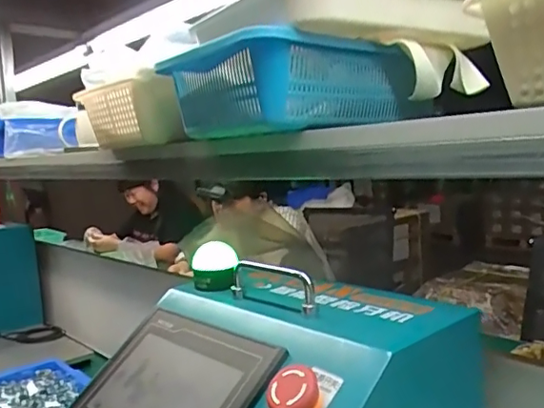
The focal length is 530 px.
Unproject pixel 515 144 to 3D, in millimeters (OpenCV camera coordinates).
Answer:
(176, -43, 386)

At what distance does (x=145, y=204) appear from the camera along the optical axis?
2545 mm

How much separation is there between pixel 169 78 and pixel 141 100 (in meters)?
0.089

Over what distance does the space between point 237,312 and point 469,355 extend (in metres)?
0.215

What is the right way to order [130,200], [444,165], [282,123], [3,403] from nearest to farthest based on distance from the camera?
[444,165] → [282,123] → [3,403] → [130,200]

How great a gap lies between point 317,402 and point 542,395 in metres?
0.224

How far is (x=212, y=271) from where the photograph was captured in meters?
0.588

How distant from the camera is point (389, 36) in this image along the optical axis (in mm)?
557

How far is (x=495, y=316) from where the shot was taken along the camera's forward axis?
100.09 inches

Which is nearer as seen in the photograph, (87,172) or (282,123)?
(282,123)

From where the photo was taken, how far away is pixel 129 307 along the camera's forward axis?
1.162 metres

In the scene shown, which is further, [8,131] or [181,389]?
[8,131]

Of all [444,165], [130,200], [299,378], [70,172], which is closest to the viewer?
[299,378]

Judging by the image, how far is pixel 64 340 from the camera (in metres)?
1.241

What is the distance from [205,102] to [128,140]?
0.208m

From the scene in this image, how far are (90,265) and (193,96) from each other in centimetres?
68.6

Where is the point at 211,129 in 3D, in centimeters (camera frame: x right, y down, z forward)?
(-7.1, -8.8, 62.4)

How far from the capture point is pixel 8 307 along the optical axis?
1415 mm

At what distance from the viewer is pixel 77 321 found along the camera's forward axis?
1.284 meters

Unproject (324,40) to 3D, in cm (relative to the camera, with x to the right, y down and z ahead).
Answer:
(5.1, -16.0, 52.2)

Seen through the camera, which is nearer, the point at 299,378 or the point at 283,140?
the point at 299,378

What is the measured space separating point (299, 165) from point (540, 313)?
113.5cm

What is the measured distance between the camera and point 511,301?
102.74 inches
